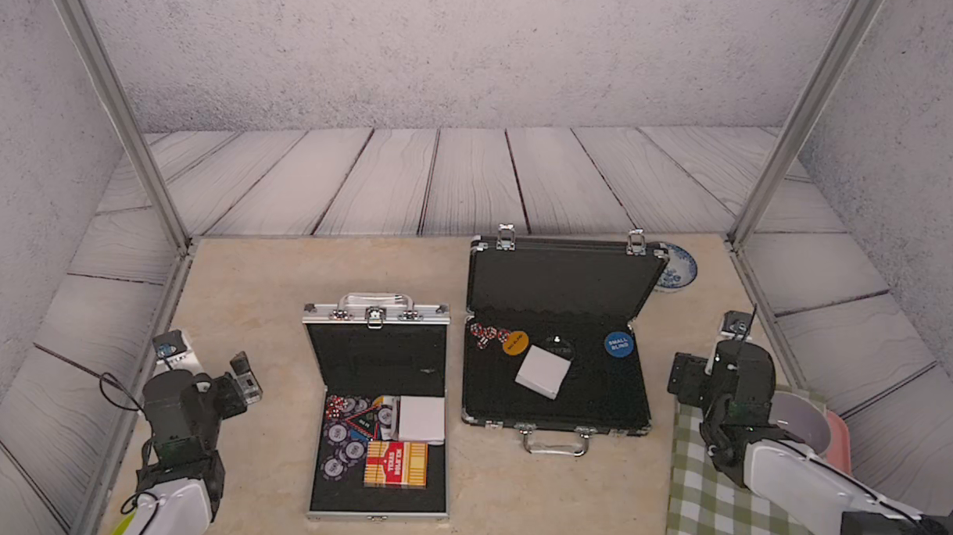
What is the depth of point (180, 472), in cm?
64.6
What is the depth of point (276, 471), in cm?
91.5
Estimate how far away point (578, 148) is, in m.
1.115
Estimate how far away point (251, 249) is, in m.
1.227
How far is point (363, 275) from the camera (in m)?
1.170
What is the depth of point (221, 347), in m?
1.061
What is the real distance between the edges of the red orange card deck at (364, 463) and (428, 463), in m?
0.094
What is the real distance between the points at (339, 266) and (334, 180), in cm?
17.1
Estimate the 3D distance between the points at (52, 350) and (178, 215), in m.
0.444
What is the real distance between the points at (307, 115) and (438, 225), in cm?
35.6
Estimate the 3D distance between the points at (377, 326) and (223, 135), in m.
0.531
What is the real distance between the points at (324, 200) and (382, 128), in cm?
21.1
